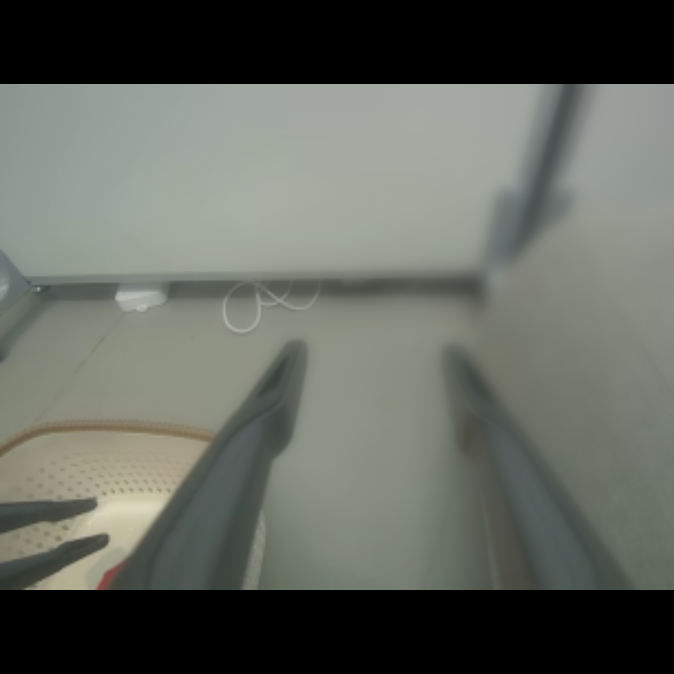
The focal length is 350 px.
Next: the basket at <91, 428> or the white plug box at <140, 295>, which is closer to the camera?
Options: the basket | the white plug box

the basket

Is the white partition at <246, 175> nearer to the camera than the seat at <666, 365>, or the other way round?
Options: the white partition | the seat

the seat

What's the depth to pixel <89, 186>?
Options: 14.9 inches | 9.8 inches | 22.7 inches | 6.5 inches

22.7 inches

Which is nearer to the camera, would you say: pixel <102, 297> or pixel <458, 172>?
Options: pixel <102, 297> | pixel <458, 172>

pixel <458, 172>

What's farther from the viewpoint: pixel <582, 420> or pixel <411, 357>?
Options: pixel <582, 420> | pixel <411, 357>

pixel <411, 357>

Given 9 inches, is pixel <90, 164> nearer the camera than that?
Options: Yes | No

No

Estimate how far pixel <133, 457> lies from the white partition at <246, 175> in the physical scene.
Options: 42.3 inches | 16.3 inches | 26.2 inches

16.3 inches

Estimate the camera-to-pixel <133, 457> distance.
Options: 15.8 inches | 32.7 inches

15.8 inches

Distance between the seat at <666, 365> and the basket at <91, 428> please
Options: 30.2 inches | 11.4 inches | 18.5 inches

18.5 inches

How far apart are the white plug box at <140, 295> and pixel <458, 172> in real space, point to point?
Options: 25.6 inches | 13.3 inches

25.6 inches

